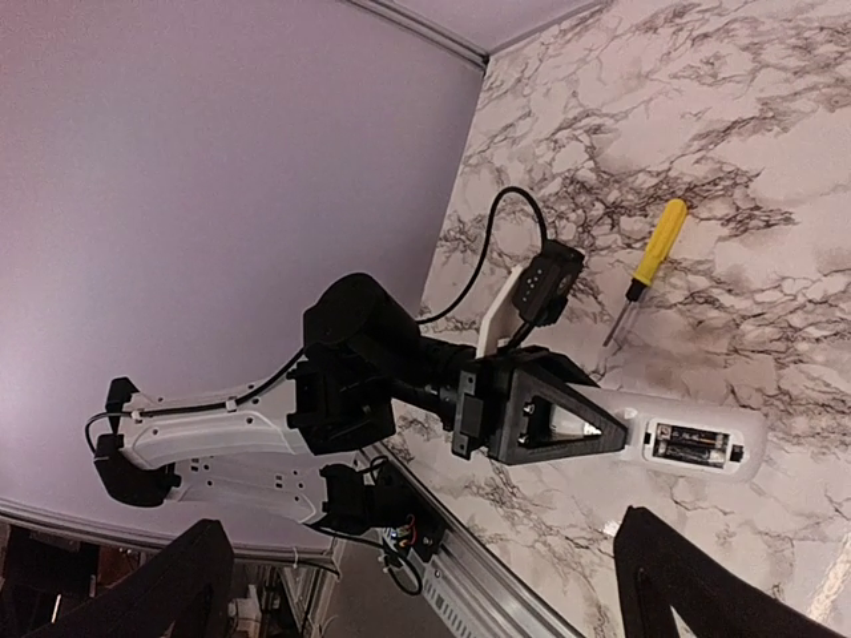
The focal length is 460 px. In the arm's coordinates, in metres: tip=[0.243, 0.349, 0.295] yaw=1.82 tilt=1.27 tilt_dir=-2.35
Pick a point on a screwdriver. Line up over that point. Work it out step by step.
Screwdriver: pixel (666, 231)
Going straight down, the gripper lands at: (782, 493)
Error right in the image ≈ -0.032 m
Error up in the image ≈ 0.230 m
Image right, in the arm's axes = (cos(yaw), sin(yaw)) = (cos(1.82), sin(1.82)) = (-0.247, 0.969)
Image up, in the arm's axes = (-sin(yaw), cos(yaw)) = (-0.969, -0.247)
Move = error right × image right + error up × image up = -0.032 × (-0.247, 0.969) + 0.230 × (-0.969, -0.247) = (-0.215, -0.088) m
New position = tip + move = (0.243, 0.349) + (-0.215, -0.088) = (0.028, 0.261) m
Length of the move = √((-0.215)² + (-0.088)²) = 0.232 m
Lined up to begin with (within 0.02 m)? 0.232 ≥ 0.02, so no
